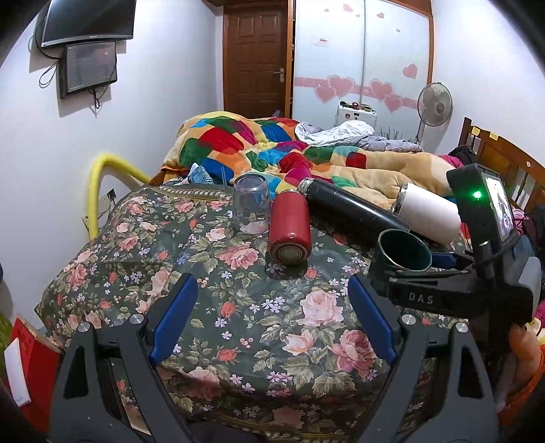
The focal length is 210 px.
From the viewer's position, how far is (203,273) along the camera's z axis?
0.951 ft

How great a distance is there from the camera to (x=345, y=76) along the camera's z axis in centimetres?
163.9

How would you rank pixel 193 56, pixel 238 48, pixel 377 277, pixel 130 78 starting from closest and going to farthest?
pixel 377 277 < pixel 130 78 < pixel 193 56 < pixel 238 48

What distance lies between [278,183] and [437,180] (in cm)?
57.8

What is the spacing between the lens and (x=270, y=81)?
7.475 ft

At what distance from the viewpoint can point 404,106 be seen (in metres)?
1.651

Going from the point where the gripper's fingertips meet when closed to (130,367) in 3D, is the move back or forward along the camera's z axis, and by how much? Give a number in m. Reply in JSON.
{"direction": "back", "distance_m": 0.088}

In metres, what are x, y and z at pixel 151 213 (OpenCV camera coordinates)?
(-0.330, -0.018, 0.506)

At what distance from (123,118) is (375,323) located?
62.58 inches

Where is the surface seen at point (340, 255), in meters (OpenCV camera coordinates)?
(0.106, 0.055, 0.312)

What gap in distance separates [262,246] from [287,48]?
2.082 m

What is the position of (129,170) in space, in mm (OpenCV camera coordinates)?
(-955, -331, 1133)

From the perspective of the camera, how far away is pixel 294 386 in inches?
6.71

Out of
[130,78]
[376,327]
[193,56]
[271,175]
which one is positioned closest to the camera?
[376,327]

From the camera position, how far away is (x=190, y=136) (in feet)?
2.509

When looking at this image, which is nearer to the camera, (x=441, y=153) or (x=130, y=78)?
(x=130, y=78)

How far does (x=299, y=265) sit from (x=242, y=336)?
13.0 cm

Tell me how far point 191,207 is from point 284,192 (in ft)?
1.173

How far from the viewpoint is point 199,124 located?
2.649 feet

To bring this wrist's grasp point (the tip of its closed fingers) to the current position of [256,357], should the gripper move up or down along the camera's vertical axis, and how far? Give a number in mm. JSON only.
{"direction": "down", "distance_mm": 119}

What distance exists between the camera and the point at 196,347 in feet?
0.667

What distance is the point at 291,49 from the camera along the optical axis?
1.524 m

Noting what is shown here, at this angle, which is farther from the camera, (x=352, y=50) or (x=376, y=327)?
(x=352, y=50)

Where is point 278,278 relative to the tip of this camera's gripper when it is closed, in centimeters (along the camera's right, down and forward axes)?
(0.8, 4.6, 15.3)

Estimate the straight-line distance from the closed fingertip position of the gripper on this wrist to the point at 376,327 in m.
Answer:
0.073

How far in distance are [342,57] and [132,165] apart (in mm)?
2098

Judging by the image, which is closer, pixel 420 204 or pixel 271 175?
pixel 420 204
